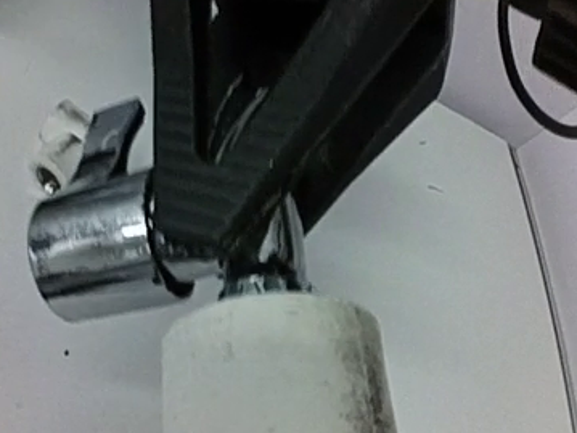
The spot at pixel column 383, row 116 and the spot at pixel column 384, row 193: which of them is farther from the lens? The spot at pixel column 384, row 193.
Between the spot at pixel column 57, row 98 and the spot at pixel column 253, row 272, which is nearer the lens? The spot at pixel column 253, row 272.
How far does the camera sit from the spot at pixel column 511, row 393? 51.7cm.
